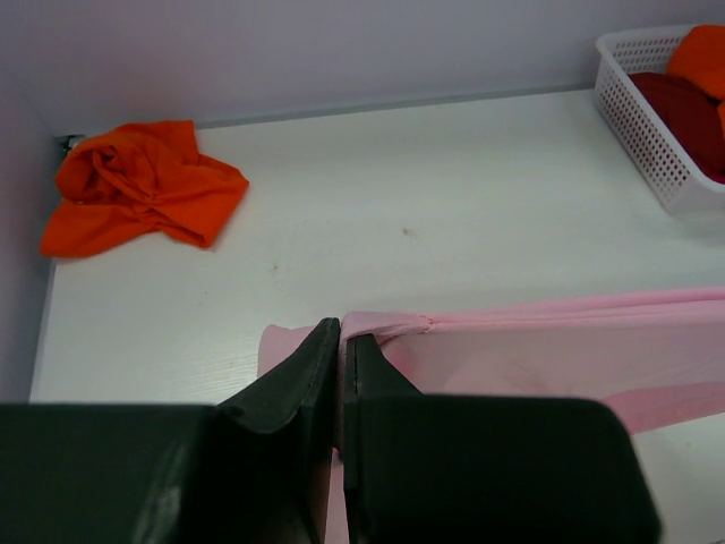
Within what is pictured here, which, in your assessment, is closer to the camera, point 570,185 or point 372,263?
point 372,263

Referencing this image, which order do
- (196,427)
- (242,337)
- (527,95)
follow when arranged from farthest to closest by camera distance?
(527,95) → (242,337) → (196,427)

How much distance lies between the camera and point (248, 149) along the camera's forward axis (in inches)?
27.43

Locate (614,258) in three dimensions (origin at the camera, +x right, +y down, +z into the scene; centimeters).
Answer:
(36.3, -2.8, 62.2)

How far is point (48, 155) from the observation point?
67.2 cm

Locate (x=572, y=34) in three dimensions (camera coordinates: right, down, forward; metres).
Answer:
(0.360, -0.409, 0.734)

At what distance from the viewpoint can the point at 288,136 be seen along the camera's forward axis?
2.344 ft

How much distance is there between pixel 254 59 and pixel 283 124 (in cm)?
10.5

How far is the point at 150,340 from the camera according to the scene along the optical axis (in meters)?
0.535

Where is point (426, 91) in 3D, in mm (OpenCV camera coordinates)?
(120, -329, 775)

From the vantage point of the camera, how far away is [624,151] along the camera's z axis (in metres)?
0.727

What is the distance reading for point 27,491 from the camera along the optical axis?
0.100 feet

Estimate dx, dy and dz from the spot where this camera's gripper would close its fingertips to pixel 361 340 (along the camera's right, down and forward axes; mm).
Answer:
(7, 0, -30)

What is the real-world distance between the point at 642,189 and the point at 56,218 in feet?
2.793

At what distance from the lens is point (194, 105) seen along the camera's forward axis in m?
0.707

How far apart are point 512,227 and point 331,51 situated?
1.258 feet

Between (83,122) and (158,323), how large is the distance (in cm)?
38.6

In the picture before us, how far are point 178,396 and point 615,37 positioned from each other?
849 millimetres

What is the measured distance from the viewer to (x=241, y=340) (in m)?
0.540

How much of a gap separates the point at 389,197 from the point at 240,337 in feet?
0.965

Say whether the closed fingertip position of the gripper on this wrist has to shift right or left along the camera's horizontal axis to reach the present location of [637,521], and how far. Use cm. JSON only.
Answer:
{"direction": "right", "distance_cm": 2.4}

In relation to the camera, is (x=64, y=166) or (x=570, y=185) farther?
(x=570, y=185)

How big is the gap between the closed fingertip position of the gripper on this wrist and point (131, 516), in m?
0.117

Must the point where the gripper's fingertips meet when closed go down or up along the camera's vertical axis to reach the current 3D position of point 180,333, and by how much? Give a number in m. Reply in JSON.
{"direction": "down", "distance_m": 0.050}

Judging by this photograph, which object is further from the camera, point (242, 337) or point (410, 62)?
point (410, 62)

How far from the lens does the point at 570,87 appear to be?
81.4 cm

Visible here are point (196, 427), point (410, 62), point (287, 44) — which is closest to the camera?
point (196, 427)
